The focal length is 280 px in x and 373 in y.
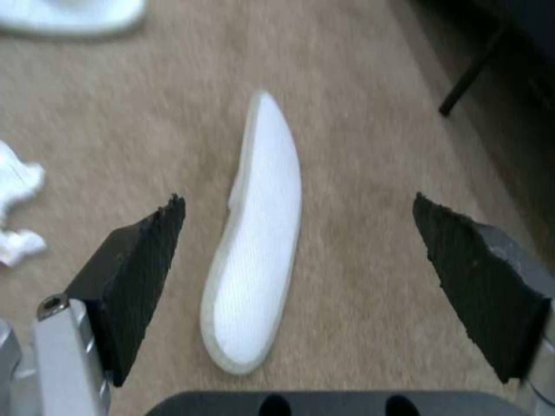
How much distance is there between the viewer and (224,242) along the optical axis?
249 mm

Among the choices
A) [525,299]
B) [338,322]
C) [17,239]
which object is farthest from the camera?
[338,322]

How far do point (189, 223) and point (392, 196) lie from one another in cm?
32.4

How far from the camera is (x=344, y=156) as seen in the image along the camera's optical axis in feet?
1.53

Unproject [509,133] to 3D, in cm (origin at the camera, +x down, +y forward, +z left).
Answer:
(-16.3, 79.8, -65.6)

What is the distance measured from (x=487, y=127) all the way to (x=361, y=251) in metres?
0.64

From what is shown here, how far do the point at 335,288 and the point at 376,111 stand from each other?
0.36m

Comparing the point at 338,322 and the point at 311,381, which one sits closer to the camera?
the point at 311,381

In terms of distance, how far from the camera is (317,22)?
69.2 cm

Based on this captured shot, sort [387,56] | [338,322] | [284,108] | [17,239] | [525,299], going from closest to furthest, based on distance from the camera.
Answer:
[525,299] < [17,239] < [338,322] < [284,108] < [387,56]

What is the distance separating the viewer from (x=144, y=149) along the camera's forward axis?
1.072 ft

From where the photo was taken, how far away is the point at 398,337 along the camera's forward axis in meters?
0.33

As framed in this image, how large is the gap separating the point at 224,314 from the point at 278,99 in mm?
322

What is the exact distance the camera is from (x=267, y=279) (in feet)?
0.87

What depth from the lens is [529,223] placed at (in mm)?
589

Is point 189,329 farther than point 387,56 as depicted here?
No

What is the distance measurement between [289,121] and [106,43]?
27.2 cm

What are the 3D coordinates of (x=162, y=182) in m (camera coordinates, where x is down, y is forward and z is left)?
(-0.023, 0.315, 0.130)

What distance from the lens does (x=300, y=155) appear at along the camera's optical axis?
42.4 cm

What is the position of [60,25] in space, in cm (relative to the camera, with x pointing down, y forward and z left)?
(-17.2, 34.8, 27.1)

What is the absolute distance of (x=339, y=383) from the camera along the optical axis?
27.9 centimetres

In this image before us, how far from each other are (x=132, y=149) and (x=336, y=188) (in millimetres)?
272

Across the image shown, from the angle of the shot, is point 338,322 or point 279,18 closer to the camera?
point 338,322
